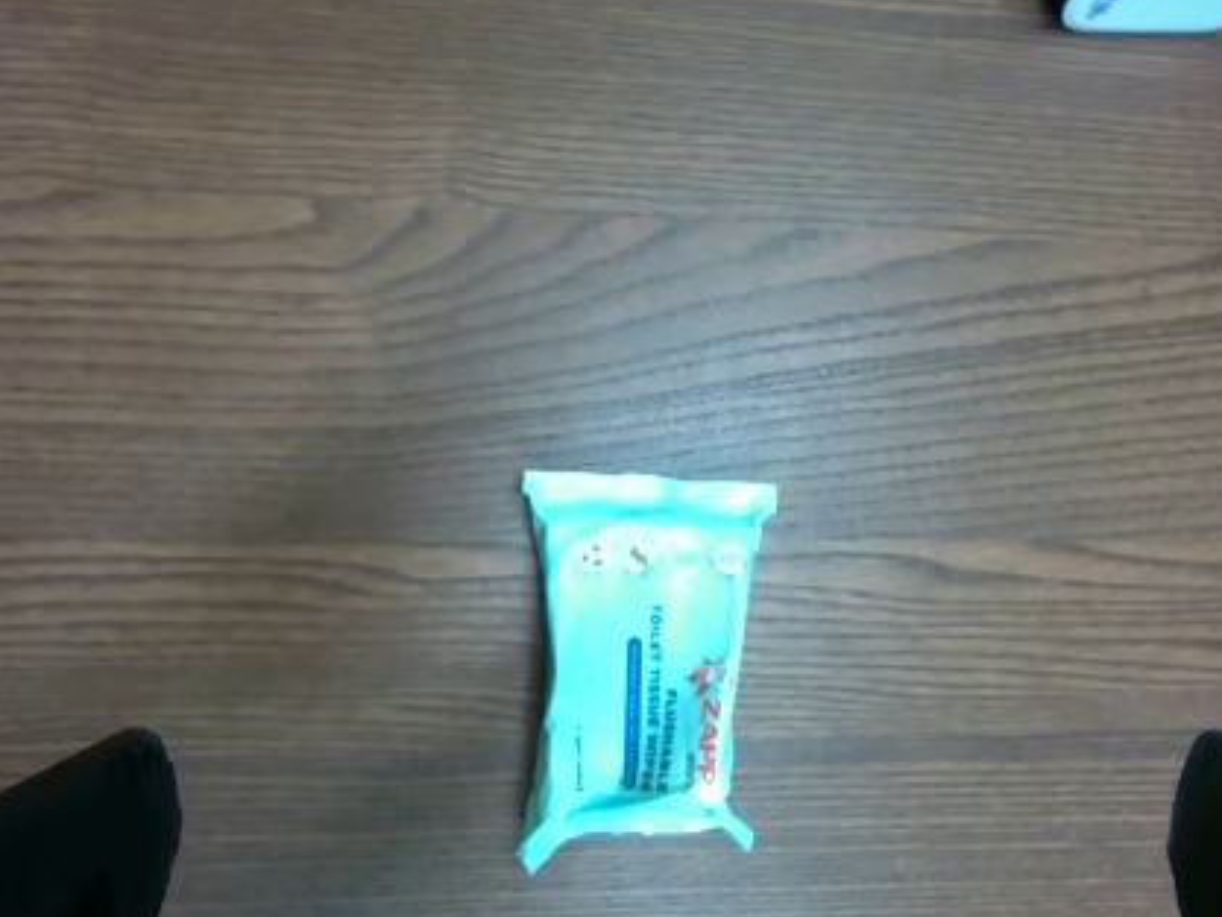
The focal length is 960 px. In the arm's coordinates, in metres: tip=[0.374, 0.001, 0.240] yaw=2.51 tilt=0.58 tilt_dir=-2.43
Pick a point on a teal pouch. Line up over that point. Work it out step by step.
Teal pouch: at (643, 537)
Spot straight below the gripper: (551, 622)
Offset right in the picture ≈ 0.031 m
Offset up in the picture ≈ 0.029 m
Picture right, in the arm's axes = (cos(yaw), sin(yaw)) = (cos(2.51), sin(2.51)) = (-0.807, 0.590)
Picture up, in the arm's axes = (-sin(yaw), cos(yaw)) = (-0.590, -0.807)
Move = offset right · picture right + offset up · picture up = 0.031 · (-0.807, 0.590) + 0.029 · (-0.590, -0.807) = (-0.042, -0.005) m
Goal = tip + move = (0.374, 0.001) + (-0.042, -0.005) = (0.332, -0.004) m
Length of the move = √((-0.042)² + (-0.005)²) = 0.042 m
Already lined up (within 0.02 m)? 0.042 ≥ 0.02, so no
